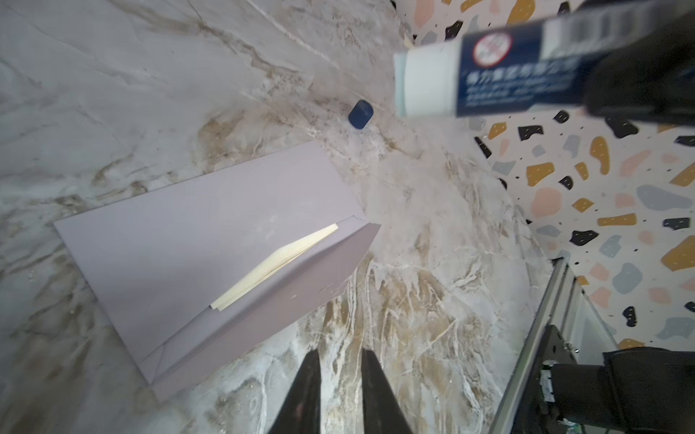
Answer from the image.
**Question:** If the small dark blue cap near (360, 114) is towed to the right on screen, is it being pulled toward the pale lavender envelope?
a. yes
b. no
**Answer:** b

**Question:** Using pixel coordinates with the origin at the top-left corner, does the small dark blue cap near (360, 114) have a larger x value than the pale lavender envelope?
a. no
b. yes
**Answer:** b

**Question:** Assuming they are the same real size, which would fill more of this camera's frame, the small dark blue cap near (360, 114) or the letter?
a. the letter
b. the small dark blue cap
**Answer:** a

